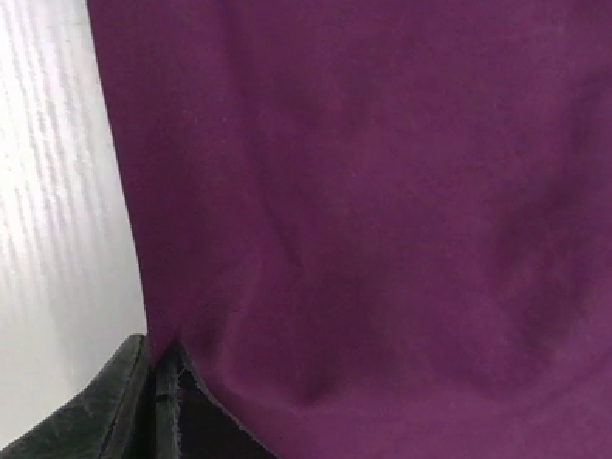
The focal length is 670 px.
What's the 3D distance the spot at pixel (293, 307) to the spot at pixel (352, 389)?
1.4 in or so.

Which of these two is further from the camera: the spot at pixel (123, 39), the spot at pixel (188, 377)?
The spot at pixel (123, 39) is further away.

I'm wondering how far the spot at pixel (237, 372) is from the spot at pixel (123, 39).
Just about 4.2 in.

